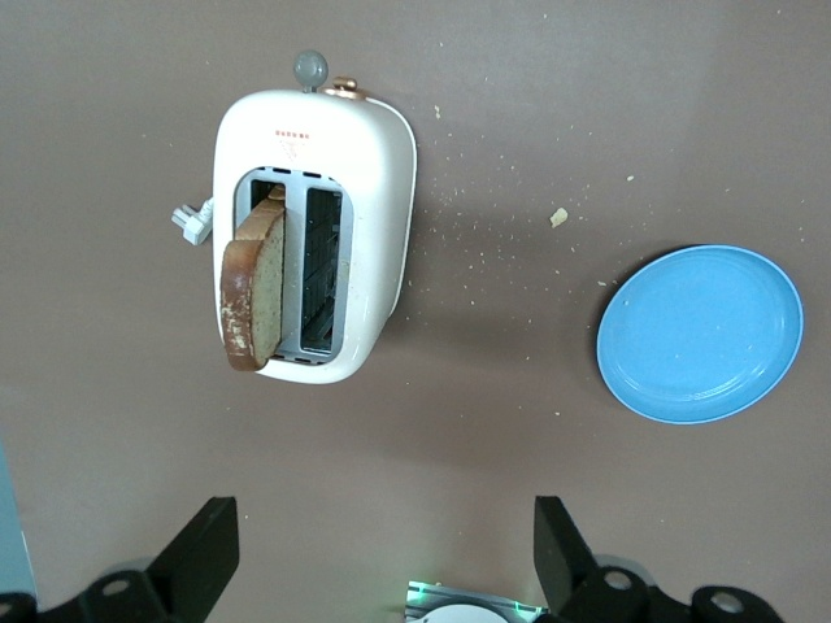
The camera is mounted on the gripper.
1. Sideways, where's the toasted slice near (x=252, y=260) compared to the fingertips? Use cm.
left 9 cm
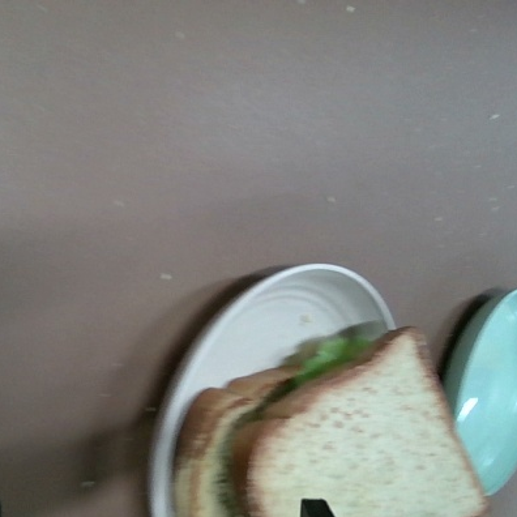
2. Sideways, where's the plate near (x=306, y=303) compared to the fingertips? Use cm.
right 8 cm
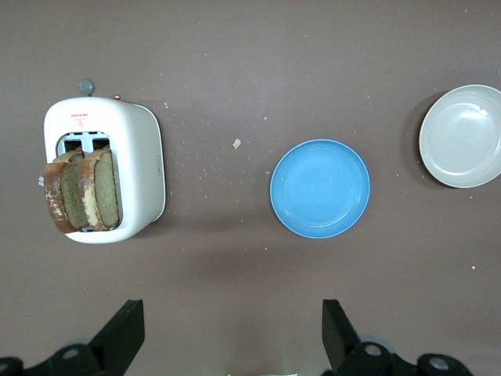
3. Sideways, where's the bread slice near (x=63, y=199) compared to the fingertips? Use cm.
left 23 cm
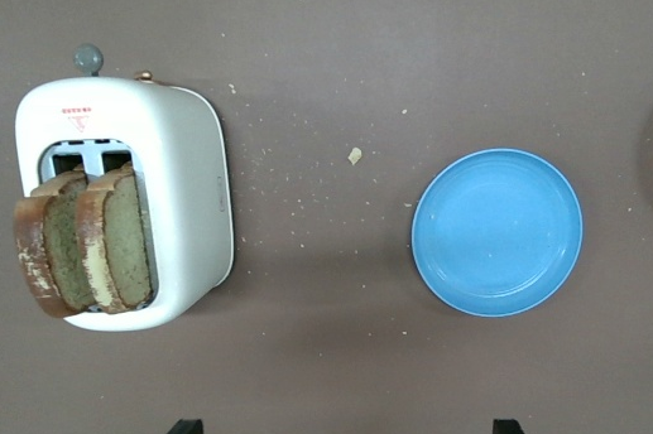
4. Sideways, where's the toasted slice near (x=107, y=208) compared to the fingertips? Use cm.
left 19 cm
